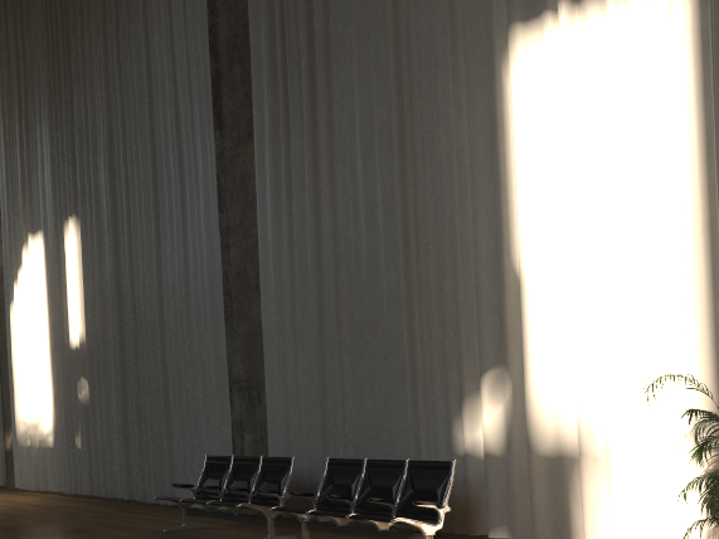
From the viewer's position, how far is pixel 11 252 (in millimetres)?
19504

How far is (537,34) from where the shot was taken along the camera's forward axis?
9516 millimetres

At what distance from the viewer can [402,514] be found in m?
9.26

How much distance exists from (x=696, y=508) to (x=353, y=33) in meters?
5.93

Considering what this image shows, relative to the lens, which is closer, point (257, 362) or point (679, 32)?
point (679, 32)

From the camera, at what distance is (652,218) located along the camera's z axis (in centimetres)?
848

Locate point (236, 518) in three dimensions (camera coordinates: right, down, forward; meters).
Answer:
(-1.27, 2.56, 11.19)

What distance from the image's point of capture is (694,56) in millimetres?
8309

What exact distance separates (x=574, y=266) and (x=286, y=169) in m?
4.38

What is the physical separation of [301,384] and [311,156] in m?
2.46

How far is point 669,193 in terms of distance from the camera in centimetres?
839

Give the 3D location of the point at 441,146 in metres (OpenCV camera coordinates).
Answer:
(0.74, -1.10, 10.38)

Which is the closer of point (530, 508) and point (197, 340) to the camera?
point (530, 508)

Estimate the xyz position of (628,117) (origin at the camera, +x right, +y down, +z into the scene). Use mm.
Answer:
(2044, -1133, 8772)

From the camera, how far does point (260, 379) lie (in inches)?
517

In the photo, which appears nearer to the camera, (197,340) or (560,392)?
(560,392)

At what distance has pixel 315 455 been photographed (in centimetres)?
1191

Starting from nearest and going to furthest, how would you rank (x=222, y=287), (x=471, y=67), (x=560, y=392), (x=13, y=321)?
(x=560, y=392)
(x=471, y=67)
(x=222, y=287)
(x=13, y=321)

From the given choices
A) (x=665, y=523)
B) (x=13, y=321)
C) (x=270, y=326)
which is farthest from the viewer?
(x=13, y=321)

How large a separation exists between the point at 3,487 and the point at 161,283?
792cm

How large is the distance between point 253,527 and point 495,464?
360 cm

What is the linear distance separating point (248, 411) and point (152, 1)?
18.7ft

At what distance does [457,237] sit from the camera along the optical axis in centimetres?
1011
